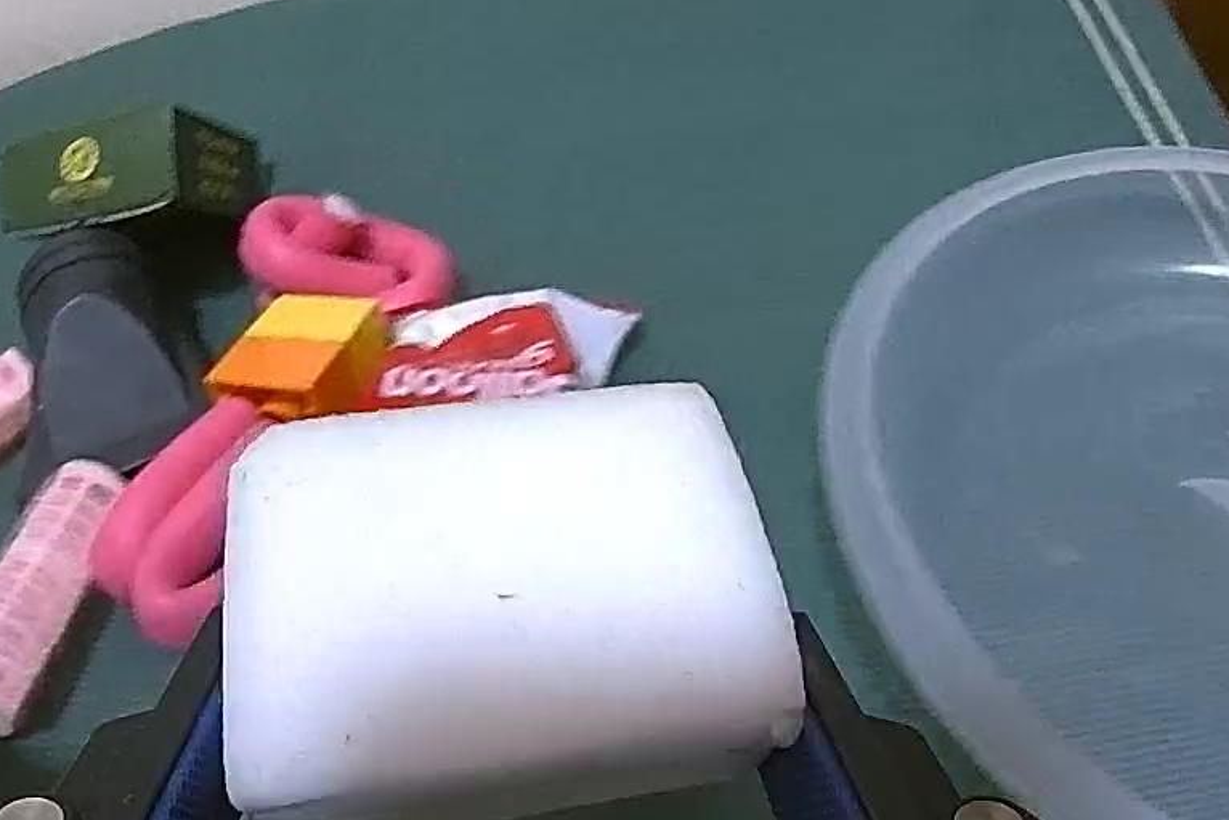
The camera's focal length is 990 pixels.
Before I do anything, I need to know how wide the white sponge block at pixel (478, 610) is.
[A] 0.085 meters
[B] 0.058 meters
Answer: B
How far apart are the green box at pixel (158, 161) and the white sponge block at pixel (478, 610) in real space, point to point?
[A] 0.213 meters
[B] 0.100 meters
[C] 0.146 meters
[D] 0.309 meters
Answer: A
